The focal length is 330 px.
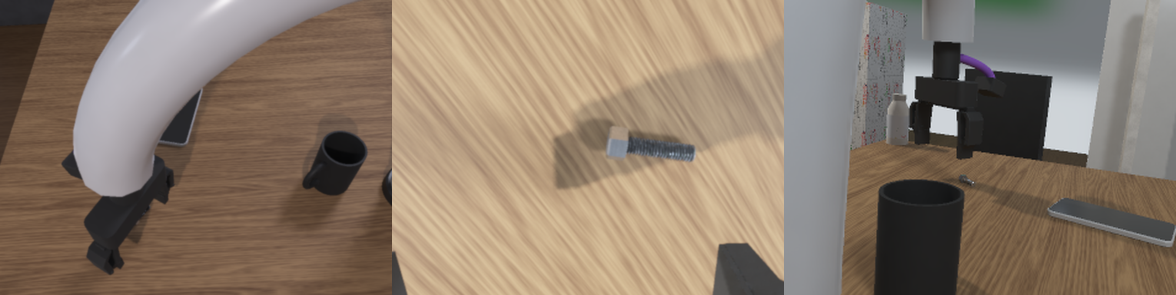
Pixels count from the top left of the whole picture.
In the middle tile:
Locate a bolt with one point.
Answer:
[645, 146]

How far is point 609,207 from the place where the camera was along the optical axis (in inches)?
6.13

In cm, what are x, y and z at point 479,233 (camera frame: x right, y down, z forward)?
(-5.2, 4.1, 16.2)

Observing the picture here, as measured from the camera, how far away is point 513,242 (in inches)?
6.41

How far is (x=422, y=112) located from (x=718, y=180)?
0.434ft

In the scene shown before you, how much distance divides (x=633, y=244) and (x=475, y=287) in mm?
84

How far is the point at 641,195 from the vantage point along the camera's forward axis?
153 mm

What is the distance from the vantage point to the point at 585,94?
5.53 inches

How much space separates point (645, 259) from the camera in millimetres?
164

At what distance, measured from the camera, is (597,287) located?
169 mm

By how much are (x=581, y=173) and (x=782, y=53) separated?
0.098 m

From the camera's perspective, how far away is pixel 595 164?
0.490 ft

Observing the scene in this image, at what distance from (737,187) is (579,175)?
2.88 inches

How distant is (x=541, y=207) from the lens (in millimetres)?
157

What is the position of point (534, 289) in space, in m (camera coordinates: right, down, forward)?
(-0.027, 0.073, 0.171)
